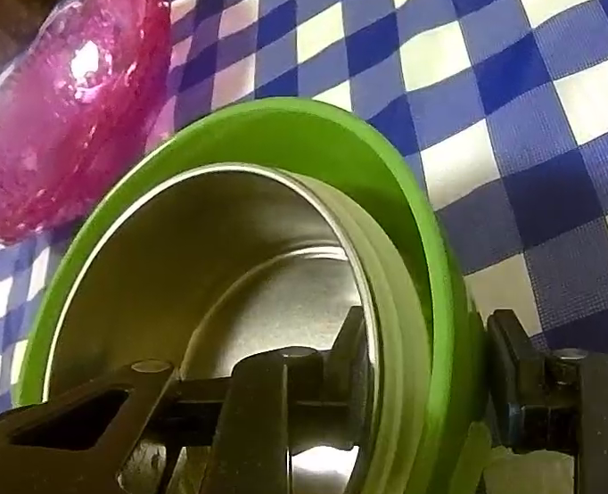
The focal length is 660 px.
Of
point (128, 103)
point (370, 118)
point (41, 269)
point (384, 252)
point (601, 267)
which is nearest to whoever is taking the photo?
point (384, 252)

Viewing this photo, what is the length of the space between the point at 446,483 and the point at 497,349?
0.025 meters

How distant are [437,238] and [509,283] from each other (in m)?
0.086

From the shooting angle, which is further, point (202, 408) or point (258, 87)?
point (258, 87)

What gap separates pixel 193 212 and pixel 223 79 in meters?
0.196

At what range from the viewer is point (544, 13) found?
22.9 cm

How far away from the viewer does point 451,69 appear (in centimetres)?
24.7

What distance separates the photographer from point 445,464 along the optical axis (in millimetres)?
108

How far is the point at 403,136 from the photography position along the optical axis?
0.248 meters

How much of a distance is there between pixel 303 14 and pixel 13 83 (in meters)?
0.229

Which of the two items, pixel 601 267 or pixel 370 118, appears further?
pixel 370 118

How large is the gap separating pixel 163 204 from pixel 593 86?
0.143 meters

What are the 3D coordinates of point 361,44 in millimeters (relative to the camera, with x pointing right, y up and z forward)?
(24, 90, 288)

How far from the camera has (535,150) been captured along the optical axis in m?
0.208

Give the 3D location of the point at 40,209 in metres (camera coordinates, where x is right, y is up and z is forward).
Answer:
(-0.137, 0.016, 0.326)

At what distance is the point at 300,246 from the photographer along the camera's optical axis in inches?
6.94

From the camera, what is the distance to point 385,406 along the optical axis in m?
0.107

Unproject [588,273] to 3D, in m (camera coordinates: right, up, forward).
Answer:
(0.081, -0.009, 0.180)

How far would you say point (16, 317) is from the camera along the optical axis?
390 millimetres

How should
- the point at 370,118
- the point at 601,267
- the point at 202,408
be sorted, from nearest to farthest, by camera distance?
the point at 202,408 → the point at 601,267 → the point at 370,118

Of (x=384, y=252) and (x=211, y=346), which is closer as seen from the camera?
(x=384, y=252)

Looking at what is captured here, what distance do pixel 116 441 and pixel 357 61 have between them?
238 millimetres

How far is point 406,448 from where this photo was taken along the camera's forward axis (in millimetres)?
106
